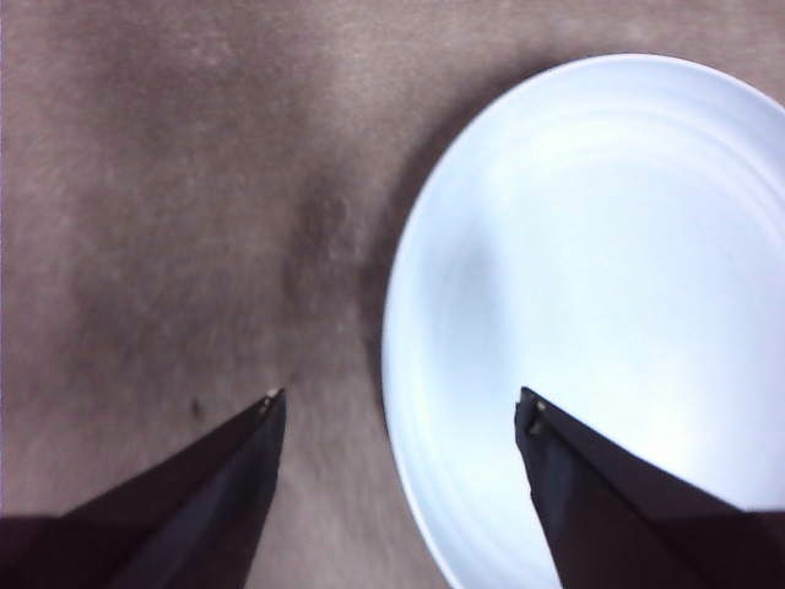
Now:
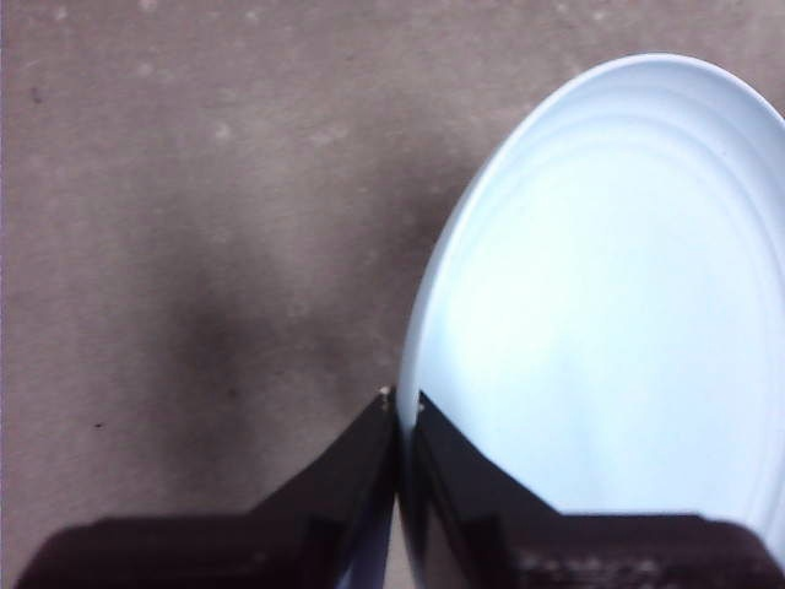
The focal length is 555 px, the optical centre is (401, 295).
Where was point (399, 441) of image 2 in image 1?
on the gripper
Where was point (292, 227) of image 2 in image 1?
[358, 63]
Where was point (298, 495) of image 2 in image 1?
on the gripper
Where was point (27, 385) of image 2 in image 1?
out of view
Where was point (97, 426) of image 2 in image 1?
out of view
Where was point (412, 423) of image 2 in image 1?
on the gripper
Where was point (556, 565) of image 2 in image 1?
on the gripper
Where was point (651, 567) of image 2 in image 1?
on the gripper
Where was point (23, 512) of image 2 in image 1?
out of view
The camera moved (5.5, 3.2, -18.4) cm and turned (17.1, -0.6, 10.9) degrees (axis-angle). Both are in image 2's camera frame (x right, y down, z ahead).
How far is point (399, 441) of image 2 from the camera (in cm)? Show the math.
In image 1: it moves with the camera, so can't triangulate
Estimated depth ≈ 11.9 cm
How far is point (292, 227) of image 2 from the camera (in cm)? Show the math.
In image 1: (358, 63)
Lens distortion: small
Corrected for the turn = (358, 63) rotated by (-17.1, 0.6, -10.9) degrees = (342, 251)
Parallax in x = 342 - 292 = 50 px
Pixels from centre = 342 - 401 = -59 px
Depth = (focal length · move right - pixels from centre · move ahead) / parallax = (555 · 5.5 - (-59) · (-18.4)) / 50 = (3052.5 - 1085.6) / 50 = 1966.9 / 50 = 39.3 cm
